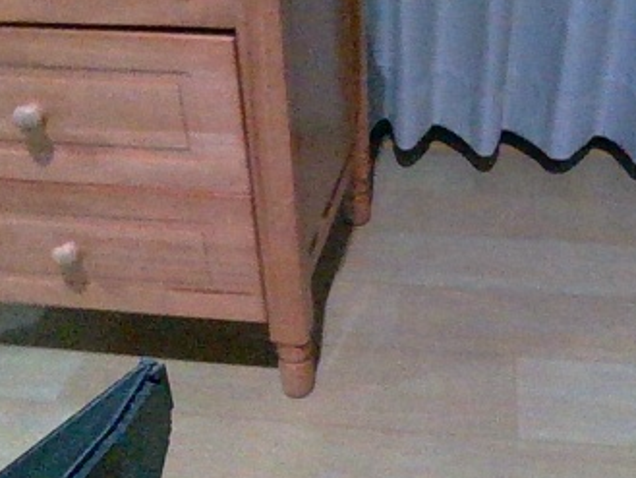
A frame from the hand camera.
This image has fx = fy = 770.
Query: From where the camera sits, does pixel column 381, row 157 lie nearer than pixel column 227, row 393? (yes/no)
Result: No
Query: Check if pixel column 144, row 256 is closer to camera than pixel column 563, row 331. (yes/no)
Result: Yes
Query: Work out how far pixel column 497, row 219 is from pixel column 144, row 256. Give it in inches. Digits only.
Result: 23.7
